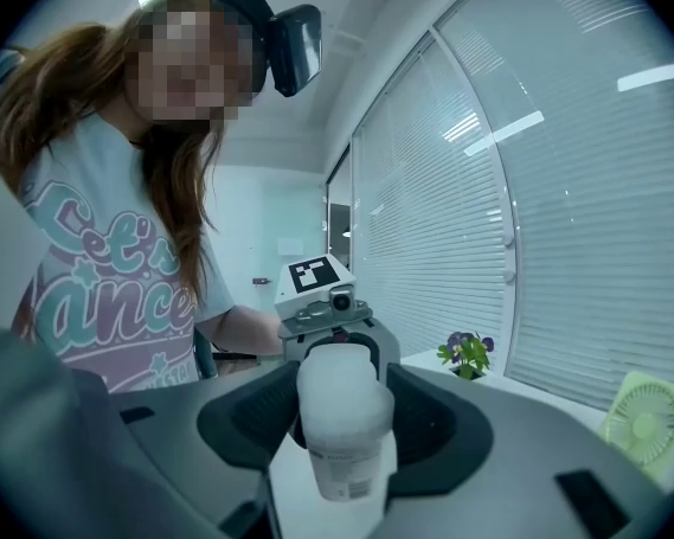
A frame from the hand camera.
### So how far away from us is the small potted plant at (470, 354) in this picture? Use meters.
About 0.295 m

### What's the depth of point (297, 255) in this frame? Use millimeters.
About 2137 mm

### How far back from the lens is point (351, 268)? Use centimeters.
About 141.1 cm

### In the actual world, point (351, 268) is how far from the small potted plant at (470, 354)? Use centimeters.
About 114.3 cm

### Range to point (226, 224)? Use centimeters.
About 195.9 cm

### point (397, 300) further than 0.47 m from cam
Yes

